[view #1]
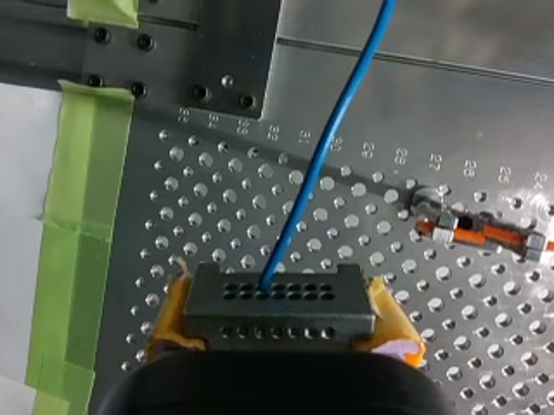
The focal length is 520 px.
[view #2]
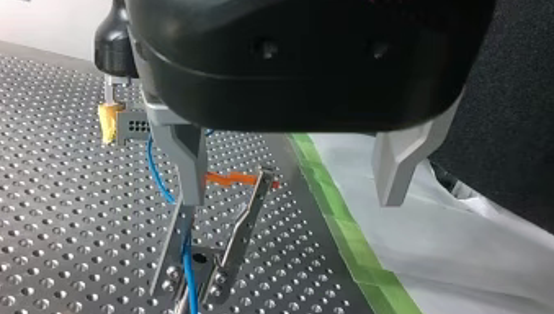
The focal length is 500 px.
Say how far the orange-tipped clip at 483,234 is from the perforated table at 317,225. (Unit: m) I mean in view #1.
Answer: 0.172 meters
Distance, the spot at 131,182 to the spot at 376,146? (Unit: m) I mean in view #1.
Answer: 0.161 meters
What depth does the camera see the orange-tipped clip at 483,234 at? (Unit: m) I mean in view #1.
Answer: 0.161 meters
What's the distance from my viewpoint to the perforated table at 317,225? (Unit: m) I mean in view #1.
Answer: 0.329 meters
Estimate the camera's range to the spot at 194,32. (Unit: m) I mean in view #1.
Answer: 0.330 meters
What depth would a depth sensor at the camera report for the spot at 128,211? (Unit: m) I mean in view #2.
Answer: 0.428 meters
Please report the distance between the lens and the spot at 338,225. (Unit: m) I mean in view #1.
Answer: 0.327 meters
